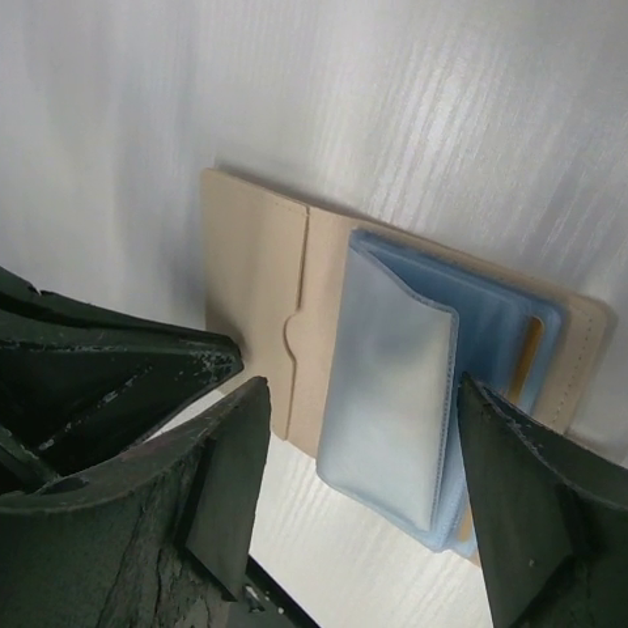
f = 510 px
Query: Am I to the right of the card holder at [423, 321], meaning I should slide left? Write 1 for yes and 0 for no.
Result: 0
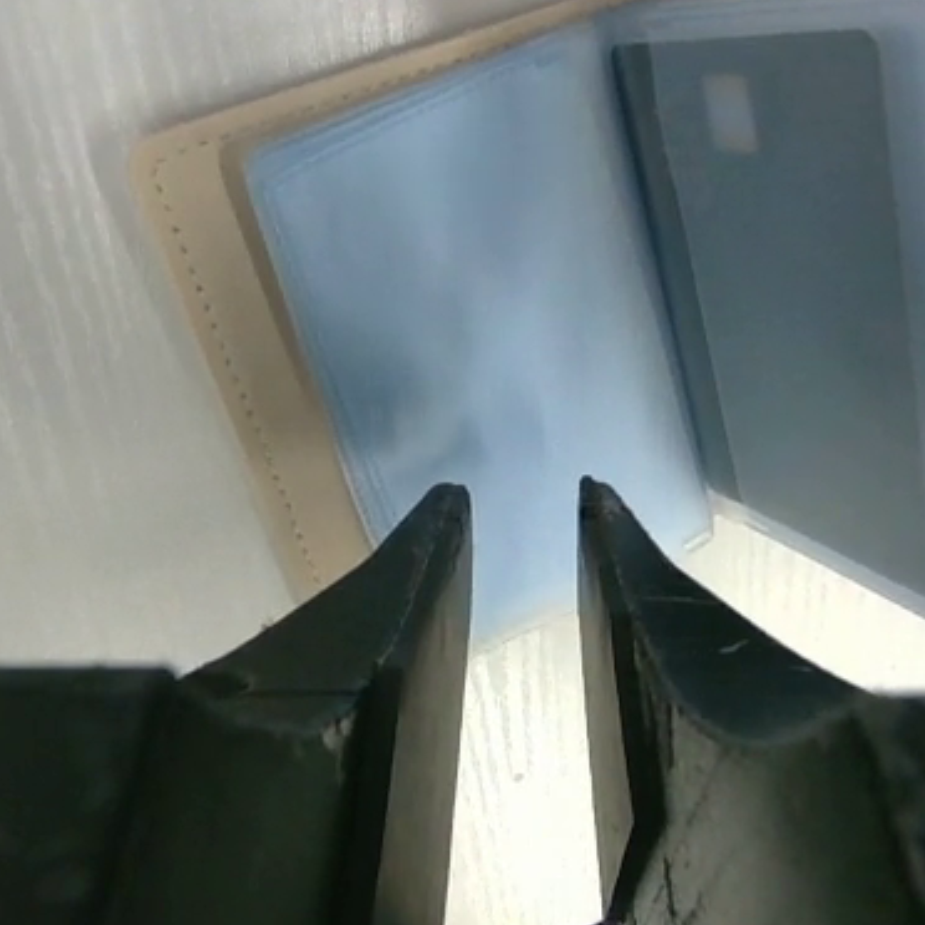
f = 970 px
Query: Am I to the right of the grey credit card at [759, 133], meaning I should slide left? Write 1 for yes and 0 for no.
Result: 0
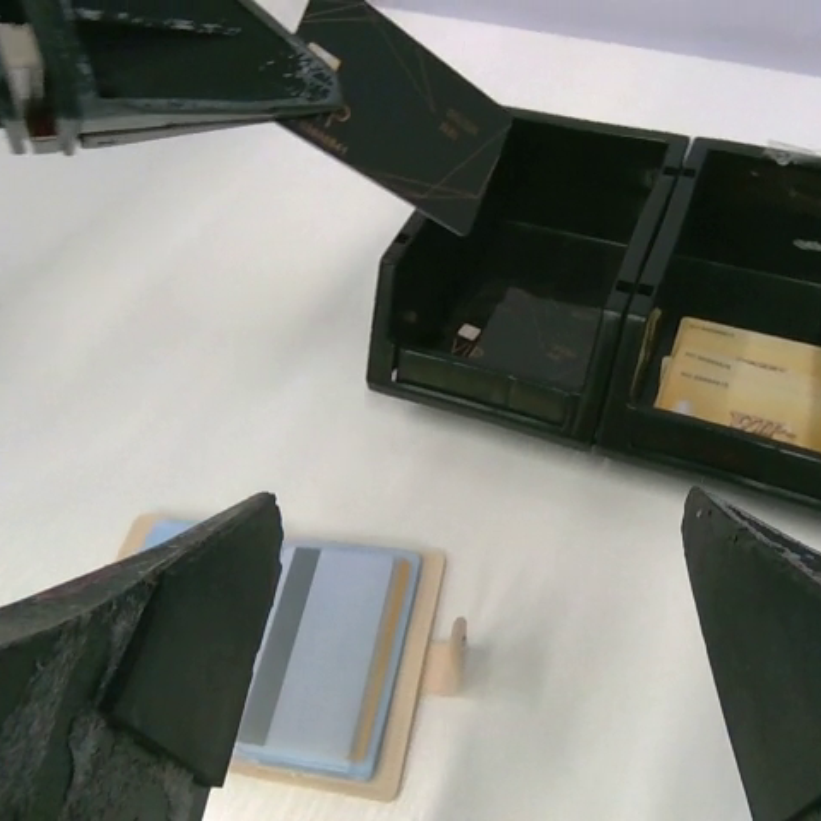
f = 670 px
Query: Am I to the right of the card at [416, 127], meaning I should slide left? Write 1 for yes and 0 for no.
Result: 1
